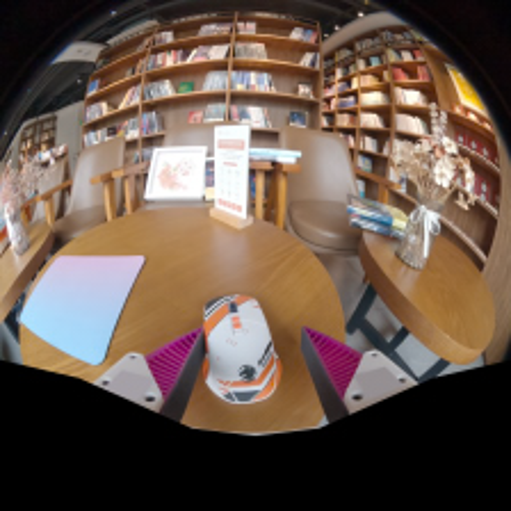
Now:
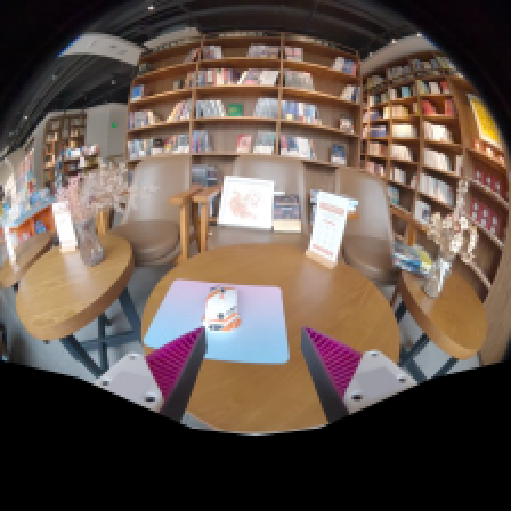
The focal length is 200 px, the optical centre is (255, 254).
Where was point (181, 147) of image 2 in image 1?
[131, 131]
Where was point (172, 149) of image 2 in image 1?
[123, 135]
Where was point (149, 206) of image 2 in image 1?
[89, 193]
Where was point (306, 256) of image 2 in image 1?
[210, 216]
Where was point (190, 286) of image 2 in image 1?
[65, 263]
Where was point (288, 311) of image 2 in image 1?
[138, 289]
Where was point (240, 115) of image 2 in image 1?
[190, 91]
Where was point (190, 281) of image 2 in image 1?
[67, 258]
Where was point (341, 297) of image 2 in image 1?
[236, 268]
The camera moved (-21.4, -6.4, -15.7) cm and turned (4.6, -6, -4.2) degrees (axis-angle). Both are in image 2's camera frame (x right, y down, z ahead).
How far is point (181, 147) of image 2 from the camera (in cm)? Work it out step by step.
In image 1: (131, 131)
Lens distortion: too large to triangulate
Estimated depth ≈ 177.3 cm
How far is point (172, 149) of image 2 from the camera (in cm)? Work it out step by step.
In image 1: (123, 135)
Lens distortion: too large to triangulate
Estimated depth ≈ 182.9 cm
